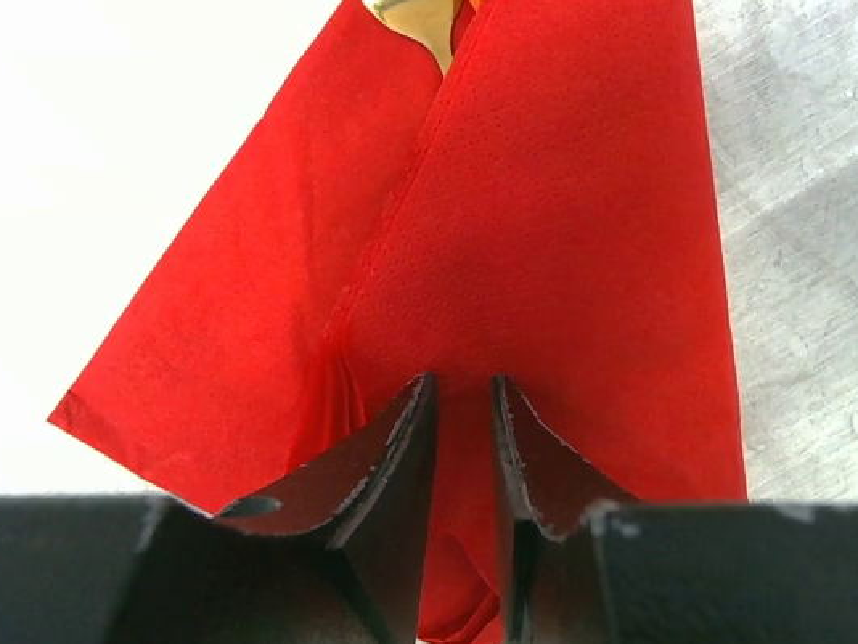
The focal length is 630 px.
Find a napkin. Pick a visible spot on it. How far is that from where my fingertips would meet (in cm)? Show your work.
Where the fingertips would meet: at (465, 386), depth ≈ 14.9 cm
Napkin: at (506, 217), depth ≈ 14.2 cm
Ahead = object depth − fingertip depth = 14.2 − 14.9 = -0.7 cm
Right of the fingertips ≈ 1.0 cm
Down from the fingertips ≈ -3.9 cm
Total distance = √(ahead² + right² + down²) = √((-0.7)² + 1.0² + (-3.9)²) = 4.1 cm
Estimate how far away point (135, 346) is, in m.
0.145
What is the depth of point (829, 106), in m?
0.149
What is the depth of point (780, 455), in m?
0.165
